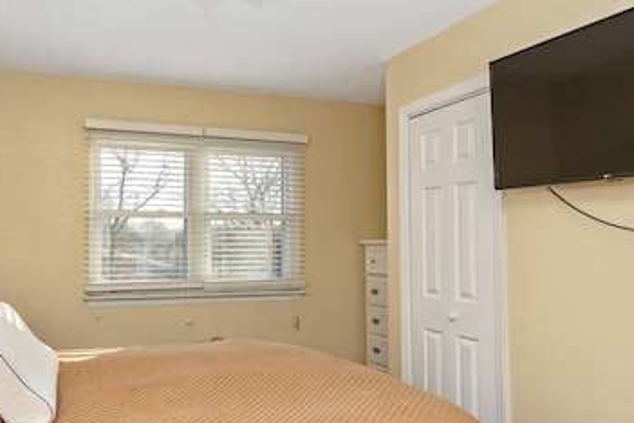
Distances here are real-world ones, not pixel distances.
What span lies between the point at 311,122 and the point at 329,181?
467 mm

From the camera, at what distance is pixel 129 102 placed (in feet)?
12.6

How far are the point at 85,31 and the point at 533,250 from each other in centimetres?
244

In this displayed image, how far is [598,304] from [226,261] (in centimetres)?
241

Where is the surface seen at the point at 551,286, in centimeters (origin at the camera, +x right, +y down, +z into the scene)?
(101, 33, 263)

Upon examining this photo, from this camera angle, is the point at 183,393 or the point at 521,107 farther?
the point at 521,107

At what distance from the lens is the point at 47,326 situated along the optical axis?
347 centimetres

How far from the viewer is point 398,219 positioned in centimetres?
360

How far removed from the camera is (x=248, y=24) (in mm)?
3028

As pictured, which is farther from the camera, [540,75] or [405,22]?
[405,22]

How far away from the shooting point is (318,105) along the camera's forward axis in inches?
178

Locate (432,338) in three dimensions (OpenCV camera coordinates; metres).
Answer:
(0.64, 0.72, 3.28)

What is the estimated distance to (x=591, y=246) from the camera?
247 centimetres

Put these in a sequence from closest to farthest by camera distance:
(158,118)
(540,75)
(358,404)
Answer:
(358,404) < (540,75) < (158,118)

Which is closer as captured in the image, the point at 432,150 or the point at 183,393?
the point at 183,393

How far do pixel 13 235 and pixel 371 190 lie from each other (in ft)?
8.67

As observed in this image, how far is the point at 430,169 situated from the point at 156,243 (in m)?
1.84

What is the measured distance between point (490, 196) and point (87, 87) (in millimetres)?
2563

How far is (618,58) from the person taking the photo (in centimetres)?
232

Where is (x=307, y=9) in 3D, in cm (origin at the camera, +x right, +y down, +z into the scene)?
(-6, -95, 290)

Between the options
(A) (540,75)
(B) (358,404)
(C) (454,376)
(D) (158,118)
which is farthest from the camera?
(D) (158,118)

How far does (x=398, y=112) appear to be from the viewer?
3609 mm

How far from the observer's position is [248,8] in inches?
112
